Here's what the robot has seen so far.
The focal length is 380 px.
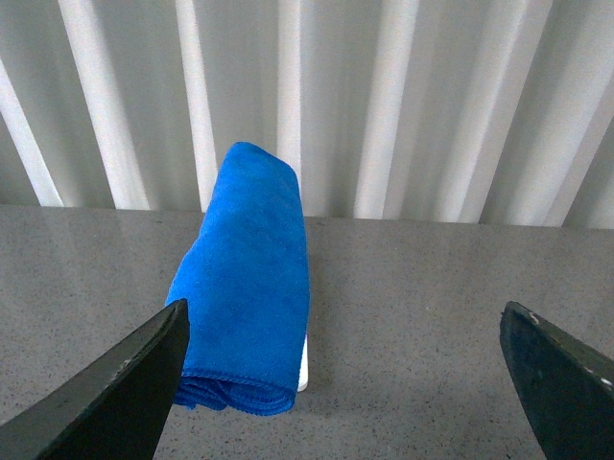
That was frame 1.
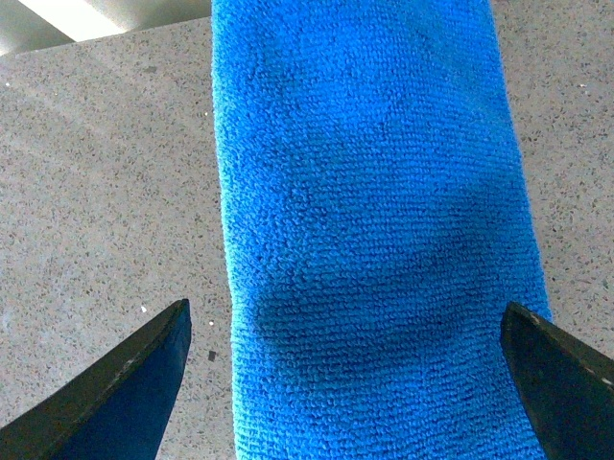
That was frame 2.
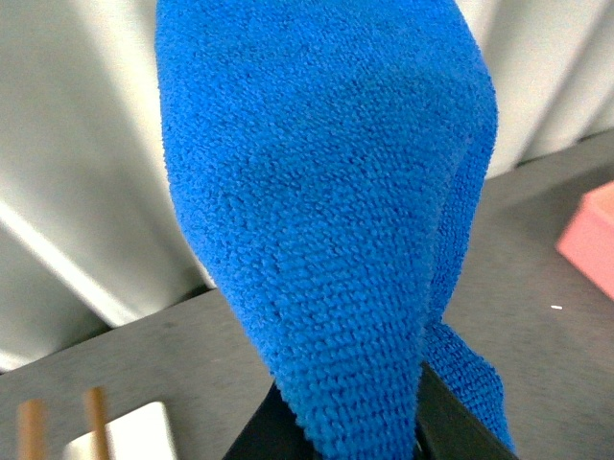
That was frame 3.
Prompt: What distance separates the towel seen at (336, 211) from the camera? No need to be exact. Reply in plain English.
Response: Along the camera's viewing axis, the towel seen at (336, 211) is 72 millimetres out.

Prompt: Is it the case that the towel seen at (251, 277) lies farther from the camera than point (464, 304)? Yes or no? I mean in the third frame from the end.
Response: No.

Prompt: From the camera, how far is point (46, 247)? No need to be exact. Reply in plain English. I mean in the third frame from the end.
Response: Point (46, 247) is at a depth of 599 millimetres.

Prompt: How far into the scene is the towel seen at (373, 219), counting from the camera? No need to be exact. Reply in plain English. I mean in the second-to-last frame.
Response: From the lens, the towel seen at (373, 219) is about 107 millimetres away.

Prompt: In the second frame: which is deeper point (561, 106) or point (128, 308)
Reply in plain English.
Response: Depth comparison of point (561, 106) and point (128, 308): the farther is point (128, 308).

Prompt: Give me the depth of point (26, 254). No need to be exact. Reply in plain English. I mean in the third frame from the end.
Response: Point (26, 254) appears at a camera distance of 583 millimetres.

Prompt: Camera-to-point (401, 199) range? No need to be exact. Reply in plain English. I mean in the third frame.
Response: From the look of it, point (401, 199) is 75 millimetres from the camera.

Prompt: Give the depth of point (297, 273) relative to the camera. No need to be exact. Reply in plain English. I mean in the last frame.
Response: Point (297, 273) is at a depth of 67 millimetres.

